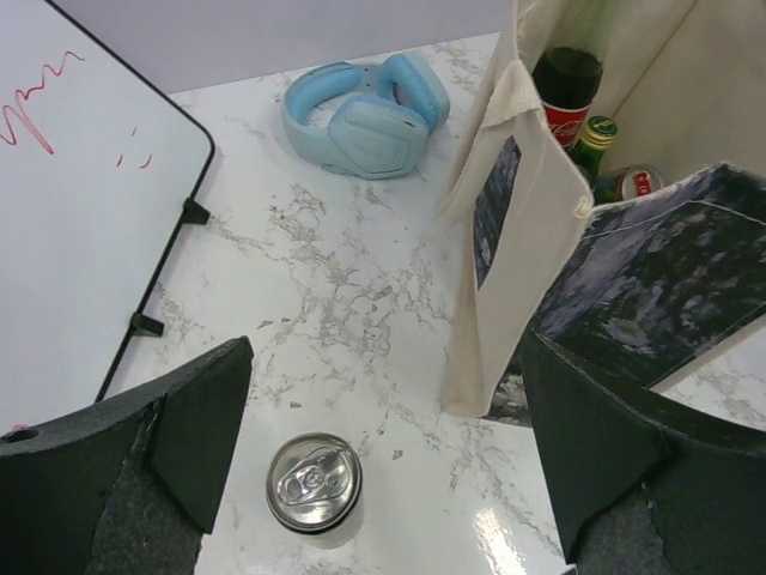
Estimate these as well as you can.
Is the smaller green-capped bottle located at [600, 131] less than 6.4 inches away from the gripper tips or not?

no

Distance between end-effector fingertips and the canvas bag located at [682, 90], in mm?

Looks like 436 millimeters.

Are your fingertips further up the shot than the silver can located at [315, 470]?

Yes.

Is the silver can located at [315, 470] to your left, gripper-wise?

yes

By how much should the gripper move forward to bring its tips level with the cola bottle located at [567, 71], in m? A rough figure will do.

Roughly 0.32 meters.

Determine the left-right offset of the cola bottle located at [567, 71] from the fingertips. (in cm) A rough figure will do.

From here, 16 centimeters to the right.

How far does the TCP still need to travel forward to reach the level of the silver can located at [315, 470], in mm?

That'd be 12 millimeters.

